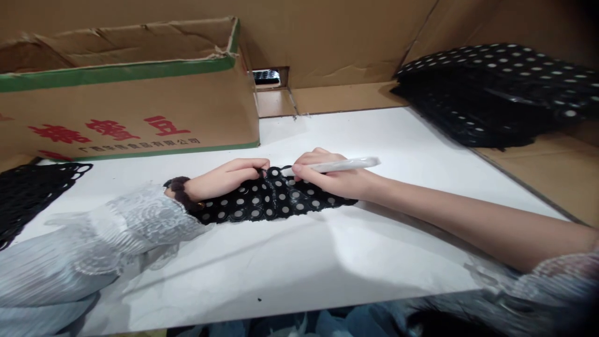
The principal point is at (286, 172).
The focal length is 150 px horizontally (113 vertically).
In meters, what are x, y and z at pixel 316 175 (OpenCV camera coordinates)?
(0.034, 0.005, 0.168)

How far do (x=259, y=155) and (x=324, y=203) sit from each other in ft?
0.529

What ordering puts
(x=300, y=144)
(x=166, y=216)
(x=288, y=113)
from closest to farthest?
(x=166, y=216) < (x=300, y=144) < (x=288, y=113)

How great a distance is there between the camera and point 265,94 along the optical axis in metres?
0.425

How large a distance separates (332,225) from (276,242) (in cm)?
7.5

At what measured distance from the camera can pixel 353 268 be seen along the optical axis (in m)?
0.155

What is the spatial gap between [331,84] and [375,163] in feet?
1.452

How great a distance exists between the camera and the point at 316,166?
6.75 inches

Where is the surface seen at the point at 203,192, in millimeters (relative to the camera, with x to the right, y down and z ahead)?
(-97, 32, 172)

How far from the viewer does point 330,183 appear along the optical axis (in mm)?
161

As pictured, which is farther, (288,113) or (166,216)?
(288,113)

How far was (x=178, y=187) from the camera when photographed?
0.538ft

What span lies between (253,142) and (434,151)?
0.324m

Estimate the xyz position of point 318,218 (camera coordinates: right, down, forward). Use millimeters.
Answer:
(41, 81, 192)

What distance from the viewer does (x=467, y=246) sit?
0.162 meters

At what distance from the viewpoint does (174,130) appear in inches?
8.89

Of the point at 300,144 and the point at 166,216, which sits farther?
the point at 300,144

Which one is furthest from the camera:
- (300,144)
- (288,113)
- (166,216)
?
(288,113)

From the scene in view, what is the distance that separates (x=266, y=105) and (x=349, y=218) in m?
0.389

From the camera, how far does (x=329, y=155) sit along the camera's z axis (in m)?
0.170

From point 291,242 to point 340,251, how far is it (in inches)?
2.25

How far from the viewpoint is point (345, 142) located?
0.289 metres
